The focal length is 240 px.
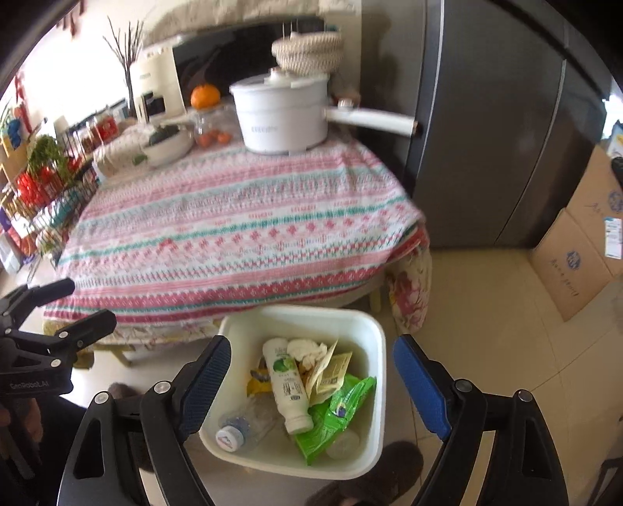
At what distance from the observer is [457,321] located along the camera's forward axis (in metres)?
0.573

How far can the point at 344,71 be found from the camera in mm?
697

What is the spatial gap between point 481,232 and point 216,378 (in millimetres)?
822

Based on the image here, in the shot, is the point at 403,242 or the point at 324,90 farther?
the point at 324,90

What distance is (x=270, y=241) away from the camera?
339 millimetres

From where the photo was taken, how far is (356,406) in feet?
0.846

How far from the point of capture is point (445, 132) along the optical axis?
37.9cm

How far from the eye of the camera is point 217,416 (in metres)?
0.261

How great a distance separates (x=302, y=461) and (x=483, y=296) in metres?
0.683

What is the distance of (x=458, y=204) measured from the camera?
1.762 feet

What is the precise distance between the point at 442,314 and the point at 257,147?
2.103 feet

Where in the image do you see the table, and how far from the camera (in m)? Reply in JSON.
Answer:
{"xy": [234, 218], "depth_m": 0.377}

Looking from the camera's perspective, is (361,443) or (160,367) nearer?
(361,443)

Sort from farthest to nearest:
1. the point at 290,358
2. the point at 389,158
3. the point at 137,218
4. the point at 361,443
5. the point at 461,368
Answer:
1. the point at 389,158
2. the point at 461,368
3. the point at 137,218
4. the point at 290,358
5. the point at 361,443

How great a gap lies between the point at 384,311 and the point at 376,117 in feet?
1.551

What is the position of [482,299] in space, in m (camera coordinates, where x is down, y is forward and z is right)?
(0.079, 0.608, 0.524)

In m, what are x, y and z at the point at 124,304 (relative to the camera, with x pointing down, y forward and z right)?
(0.047, 0.286, -0.292)

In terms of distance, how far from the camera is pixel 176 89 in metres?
0.536
